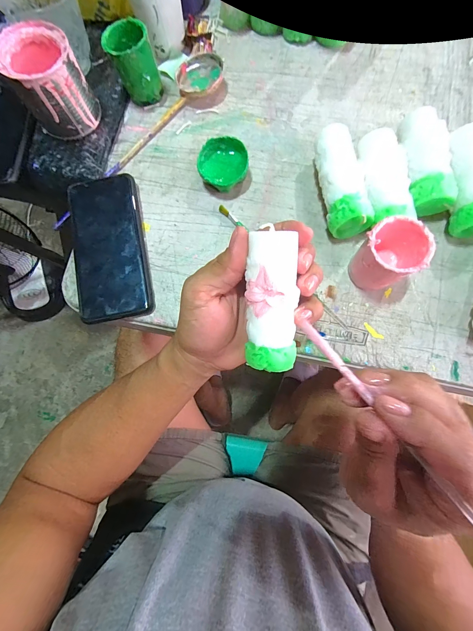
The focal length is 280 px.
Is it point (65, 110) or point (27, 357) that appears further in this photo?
point (27, 357)

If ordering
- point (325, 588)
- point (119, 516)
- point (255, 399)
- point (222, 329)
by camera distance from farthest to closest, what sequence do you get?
point (255, 399) → point (119, 516) → point (325, 588) → point (222, 329)

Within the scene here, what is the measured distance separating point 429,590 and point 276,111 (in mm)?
515

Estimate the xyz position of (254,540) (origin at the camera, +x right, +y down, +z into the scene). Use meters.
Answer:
(0.018, 0.224, 0.276)

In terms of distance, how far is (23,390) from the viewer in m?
1.050

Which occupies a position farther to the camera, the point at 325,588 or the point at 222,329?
the point at 325,588

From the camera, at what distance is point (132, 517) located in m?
0.446

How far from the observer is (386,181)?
281 mm

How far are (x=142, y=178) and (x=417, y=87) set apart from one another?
35.0 cm

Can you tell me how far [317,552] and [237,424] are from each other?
2.284ft

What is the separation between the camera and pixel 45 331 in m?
1.087

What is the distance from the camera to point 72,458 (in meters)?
0.281

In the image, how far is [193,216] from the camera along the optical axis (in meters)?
0.315

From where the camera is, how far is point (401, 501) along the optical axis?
17.0 centimetres

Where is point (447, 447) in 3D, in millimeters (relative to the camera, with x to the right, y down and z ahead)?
(105, 66, 138)

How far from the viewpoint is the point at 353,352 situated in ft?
0.908

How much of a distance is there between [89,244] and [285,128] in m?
0.265

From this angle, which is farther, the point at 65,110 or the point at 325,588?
the point at 65,110

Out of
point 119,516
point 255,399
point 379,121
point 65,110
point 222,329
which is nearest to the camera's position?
point 222,329

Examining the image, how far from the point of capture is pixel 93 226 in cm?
29.8

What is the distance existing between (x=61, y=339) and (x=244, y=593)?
1.069m

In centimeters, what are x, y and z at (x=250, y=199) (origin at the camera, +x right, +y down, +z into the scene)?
(1.6, -13.1, 31.5)

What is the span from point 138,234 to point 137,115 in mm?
171
